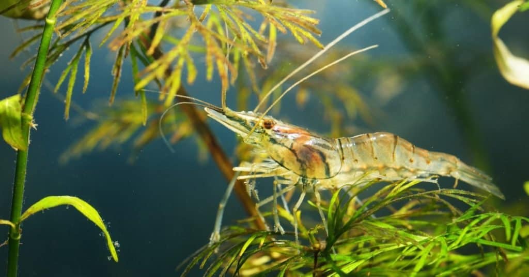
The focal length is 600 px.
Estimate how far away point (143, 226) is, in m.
0.093
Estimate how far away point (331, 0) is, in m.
0.100
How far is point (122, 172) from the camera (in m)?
0.093
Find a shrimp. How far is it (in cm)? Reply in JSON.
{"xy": [327, 155], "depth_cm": 8.0}
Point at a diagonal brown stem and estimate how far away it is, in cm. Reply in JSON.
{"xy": [214, 147], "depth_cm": 9.5}
